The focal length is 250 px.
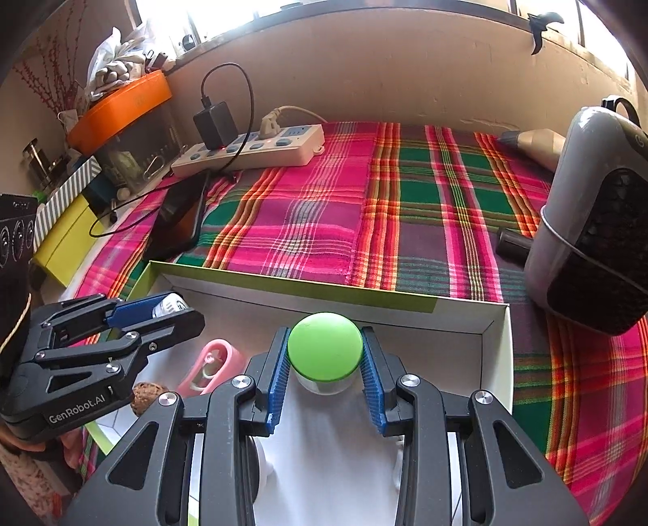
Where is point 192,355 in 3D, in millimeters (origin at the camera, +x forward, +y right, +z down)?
(149, -90, 58)

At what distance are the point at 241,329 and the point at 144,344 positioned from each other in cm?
6.7

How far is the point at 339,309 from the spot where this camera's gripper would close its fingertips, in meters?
0.019

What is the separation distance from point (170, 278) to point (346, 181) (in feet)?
0.612

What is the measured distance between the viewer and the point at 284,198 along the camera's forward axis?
0.233 meters

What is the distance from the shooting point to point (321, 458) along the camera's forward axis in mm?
100

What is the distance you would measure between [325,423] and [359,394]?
24mm

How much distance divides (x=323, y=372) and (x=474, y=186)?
0.729 ft

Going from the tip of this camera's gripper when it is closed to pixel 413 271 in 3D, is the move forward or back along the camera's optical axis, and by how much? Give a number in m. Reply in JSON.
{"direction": "forward", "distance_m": 0.029}

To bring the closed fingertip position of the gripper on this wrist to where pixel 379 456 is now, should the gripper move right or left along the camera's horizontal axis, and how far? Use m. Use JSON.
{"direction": "right", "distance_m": 0.027}

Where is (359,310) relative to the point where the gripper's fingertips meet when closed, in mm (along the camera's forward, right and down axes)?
(2, 19, -15)

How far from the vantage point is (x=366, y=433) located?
0.344ft

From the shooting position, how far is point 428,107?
0.300 meters

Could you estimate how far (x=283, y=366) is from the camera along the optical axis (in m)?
0.097

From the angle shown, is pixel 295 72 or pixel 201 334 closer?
pixel 201 334

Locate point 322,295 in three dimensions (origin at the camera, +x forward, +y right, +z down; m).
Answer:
(0.129, 0.000, 0.012)

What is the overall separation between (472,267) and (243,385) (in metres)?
0.157

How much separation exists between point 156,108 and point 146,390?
52.2cm

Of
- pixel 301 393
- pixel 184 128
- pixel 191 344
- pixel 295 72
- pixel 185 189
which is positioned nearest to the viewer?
pixel 301 393

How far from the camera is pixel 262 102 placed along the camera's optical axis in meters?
0.366

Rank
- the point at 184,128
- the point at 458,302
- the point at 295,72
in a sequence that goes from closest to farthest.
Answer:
the point at 458,302 < the point at 295,72 < the point at 184,128

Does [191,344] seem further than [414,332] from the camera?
Yes

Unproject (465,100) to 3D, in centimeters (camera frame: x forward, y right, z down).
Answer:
(26.6, 21.9, -26.1)

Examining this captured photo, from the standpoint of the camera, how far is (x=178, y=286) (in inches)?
7.36

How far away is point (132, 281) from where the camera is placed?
214mm

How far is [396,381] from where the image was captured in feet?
0.259

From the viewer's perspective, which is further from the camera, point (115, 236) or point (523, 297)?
point (115, 236)
